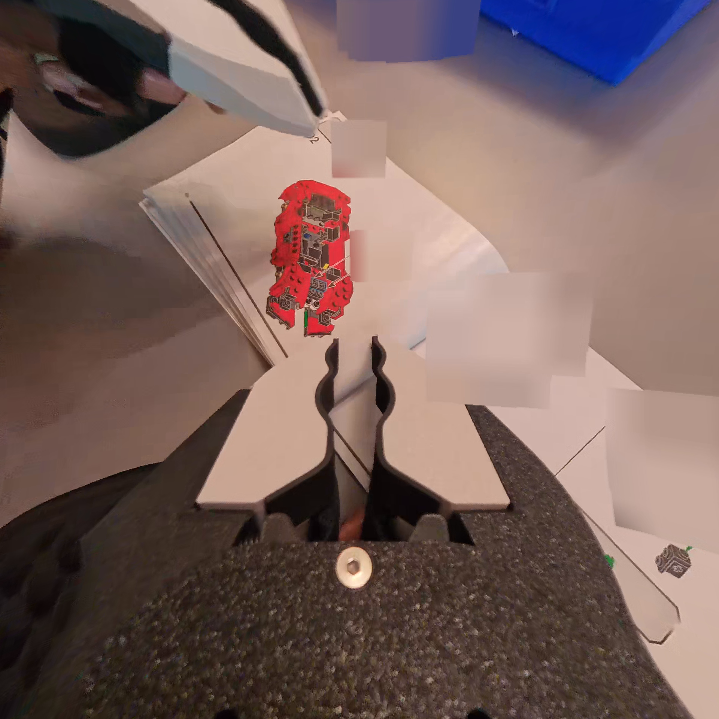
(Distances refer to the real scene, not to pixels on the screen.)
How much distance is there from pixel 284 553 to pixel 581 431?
0.140 m

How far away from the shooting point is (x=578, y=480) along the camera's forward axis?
0.129 meters

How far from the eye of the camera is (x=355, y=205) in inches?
7.33

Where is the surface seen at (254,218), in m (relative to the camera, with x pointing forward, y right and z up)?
(0.188, -0.065, 0.088)

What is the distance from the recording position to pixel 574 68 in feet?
0.699

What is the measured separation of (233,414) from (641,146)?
0.274 m

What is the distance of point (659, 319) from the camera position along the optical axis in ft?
0.491

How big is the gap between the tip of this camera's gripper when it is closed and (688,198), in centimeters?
20.7

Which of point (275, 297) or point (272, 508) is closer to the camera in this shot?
point (272, 508)

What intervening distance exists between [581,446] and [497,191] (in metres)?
0.151

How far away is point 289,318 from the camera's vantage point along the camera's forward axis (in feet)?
0.539

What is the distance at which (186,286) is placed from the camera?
0.584ft

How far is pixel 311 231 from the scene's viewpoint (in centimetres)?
18.1

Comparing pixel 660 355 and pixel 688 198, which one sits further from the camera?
pixel 688 198

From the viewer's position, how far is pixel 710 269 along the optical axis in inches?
6.14

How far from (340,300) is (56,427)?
0.160 m

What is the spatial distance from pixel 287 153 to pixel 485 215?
0.454 feet

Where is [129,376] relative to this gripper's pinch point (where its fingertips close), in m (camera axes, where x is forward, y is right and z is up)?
(0.017, -0.122, -0.018)

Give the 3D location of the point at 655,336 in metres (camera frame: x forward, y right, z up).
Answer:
(0.147, 0.144, 0.011)

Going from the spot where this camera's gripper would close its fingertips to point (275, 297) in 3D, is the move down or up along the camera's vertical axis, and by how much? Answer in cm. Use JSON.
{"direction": "up", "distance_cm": 2.6}

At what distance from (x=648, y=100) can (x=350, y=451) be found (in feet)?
0.962

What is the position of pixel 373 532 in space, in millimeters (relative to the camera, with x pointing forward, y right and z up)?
(128, 6, -74)

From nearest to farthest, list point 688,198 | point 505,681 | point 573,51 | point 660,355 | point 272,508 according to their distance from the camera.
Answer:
point 505,681 → point 272,508 → point 660,355 → point 688,198 → point 573,51

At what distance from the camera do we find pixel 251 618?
0.044 metres

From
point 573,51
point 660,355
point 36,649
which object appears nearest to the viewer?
point 36,649

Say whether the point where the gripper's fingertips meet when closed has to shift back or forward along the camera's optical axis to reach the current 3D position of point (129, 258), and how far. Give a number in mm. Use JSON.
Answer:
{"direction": "forward", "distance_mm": 44}
